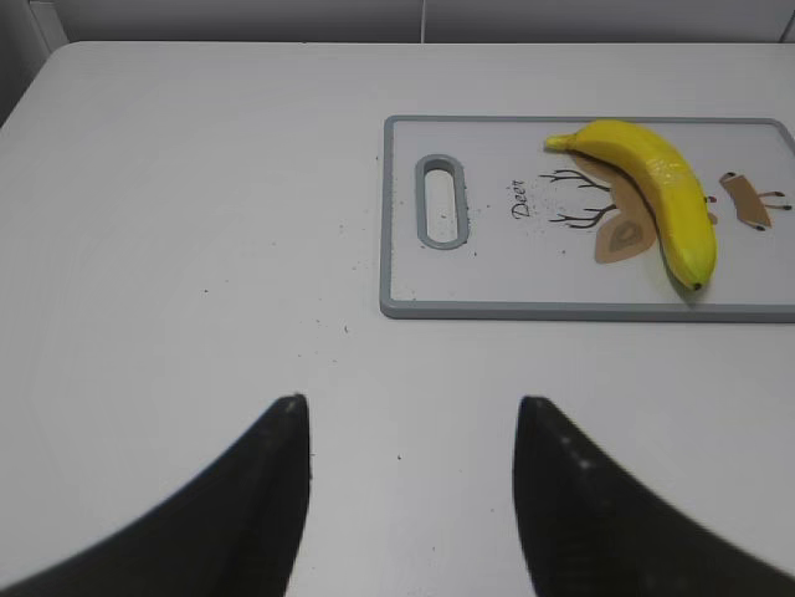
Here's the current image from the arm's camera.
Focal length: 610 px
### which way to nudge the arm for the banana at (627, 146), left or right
right

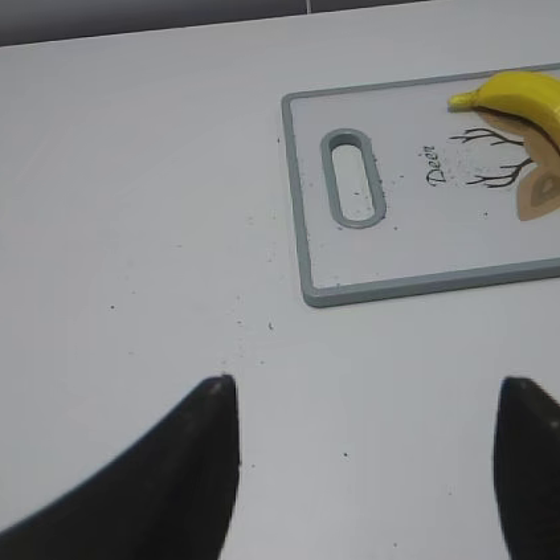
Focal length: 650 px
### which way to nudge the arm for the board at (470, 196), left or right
right

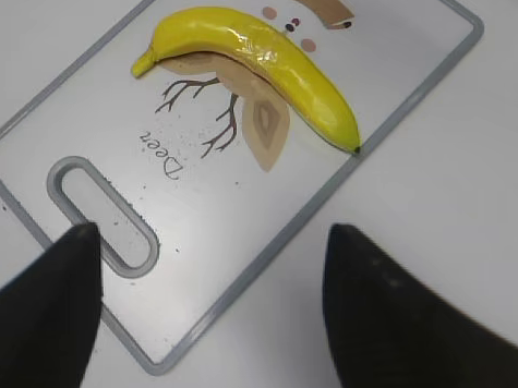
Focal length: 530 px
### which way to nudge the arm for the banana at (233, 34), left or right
right

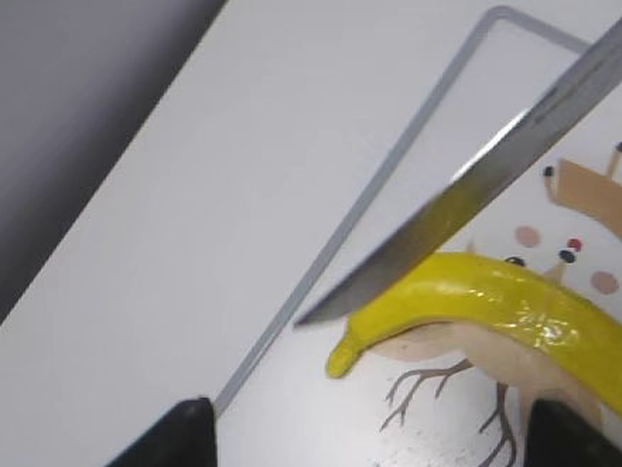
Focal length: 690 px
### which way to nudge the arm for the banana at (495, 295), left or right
right

